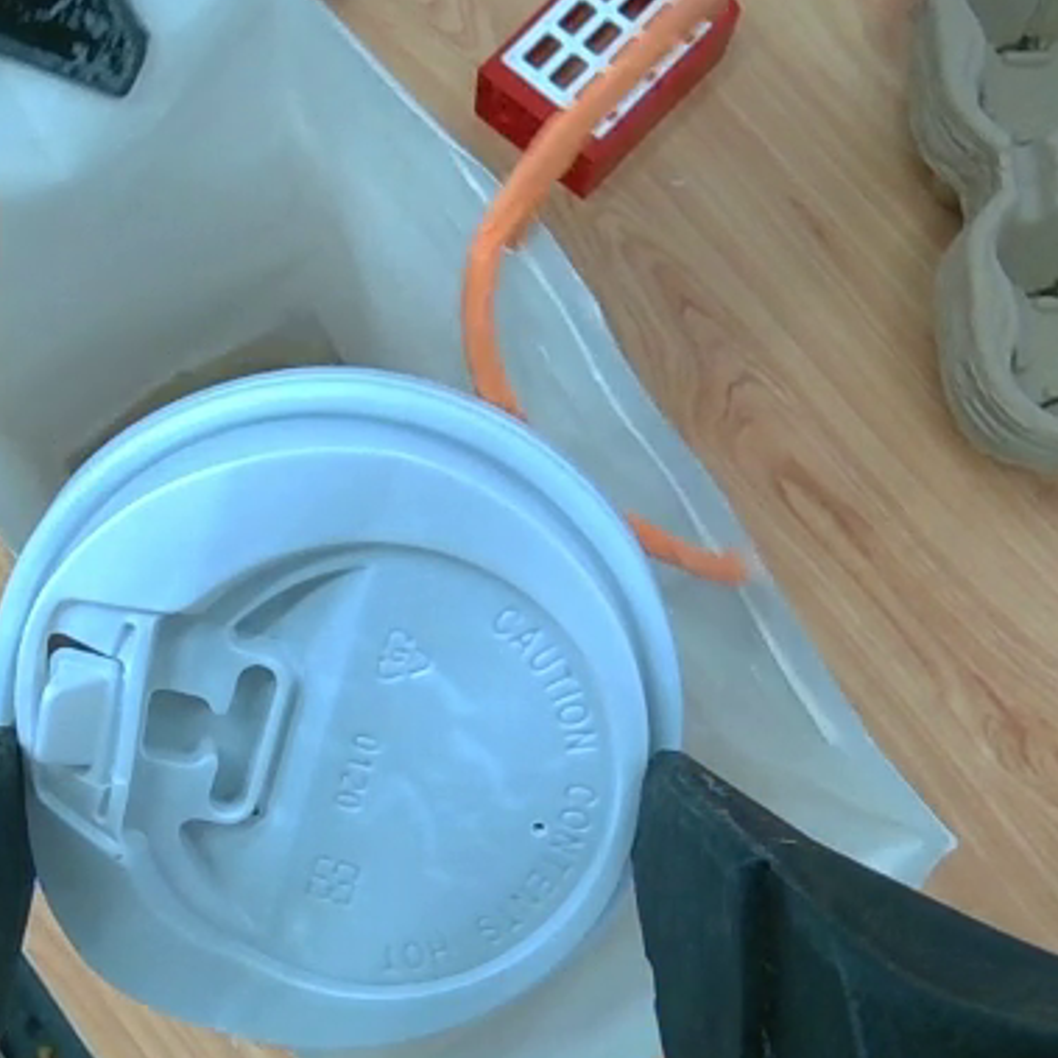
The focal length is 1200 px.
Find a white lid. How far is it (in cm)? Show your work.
Pixel: (330, 679)
Edges: (229, 386), (449, 1025)
Span in pixels = sqrt((449 - 229)**2 + (1025 - 386)**2) = 676 px
Physical span ~ 8.1 cm
Distance from the camera = focal length * physical span / span in pixels = 1200 * 8.1 / 676 = 14.4 cm
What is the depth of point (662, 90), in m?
0.501
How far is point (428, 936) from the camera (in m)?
0.145
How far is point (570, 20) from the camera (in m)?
0.501
